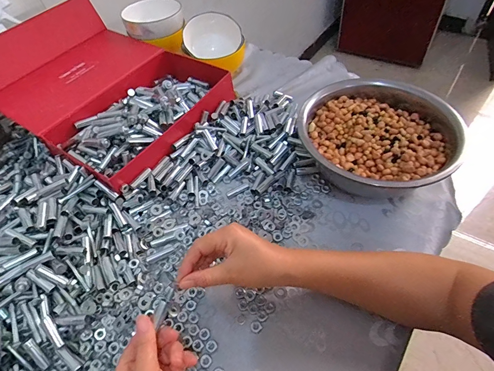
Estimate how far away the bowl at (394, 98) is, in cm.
49.3
